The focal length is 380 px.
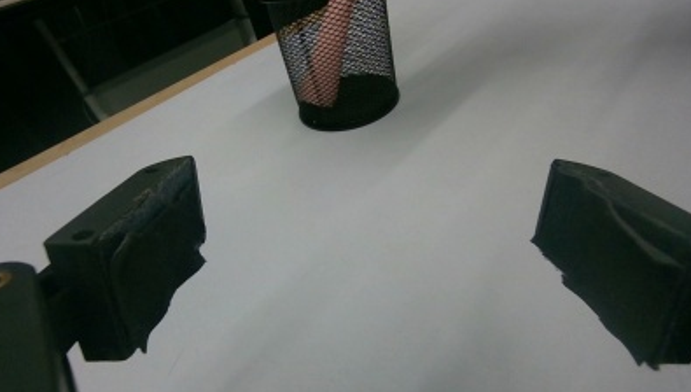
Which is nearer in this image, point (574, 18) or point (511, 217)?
point (511, 217)

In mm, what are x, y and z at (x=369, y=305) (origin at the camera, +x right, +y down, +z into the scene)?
(11, 48, 169)

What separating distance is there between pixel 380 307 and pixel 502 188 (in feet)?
0.320

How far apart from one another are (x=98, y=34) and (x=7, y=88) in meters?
0.377

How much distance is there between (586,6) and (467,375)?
1.306ft

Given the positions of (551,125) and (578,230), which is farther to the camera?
(551,125)

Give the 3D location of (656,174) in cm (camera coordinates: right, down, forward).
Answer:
(15.9, -1.1, 19.4)

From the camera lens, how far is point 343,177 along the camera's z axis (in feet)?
0.798

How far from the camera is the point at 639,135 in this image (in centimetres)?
21.8

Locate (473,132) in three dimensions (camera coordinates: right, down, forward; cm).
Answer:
(8.5, -4.3, 25.3)

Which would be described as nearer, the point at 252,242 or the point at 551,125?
the point at 252,242

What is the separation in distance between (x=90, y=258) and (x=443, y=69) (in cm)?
32.1

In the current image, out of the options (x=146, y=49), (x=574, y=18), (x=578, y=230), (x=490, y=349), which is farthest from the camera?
(x=146, y=49)

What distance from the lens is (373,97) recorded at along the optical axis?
278 millimetres

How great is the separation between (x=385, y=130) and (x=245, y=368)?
182 millimetres

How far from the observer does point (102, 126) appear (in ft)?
1.440

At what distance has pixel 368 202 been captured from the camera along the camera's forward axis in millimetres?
222

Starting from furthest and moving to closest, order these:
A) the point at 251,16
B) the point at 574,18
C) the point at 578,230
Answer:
the point at 251,16, the point at 574,18, the point at 578,230

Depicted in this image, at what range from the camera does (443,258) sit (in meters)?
0.181

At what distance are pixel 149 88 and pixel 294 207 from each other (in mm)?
1668

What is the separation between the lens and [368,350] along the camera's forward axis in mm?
154

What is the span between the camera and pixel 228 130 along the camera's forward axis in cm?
32.7

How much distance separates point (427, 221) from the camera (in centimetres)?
20.1
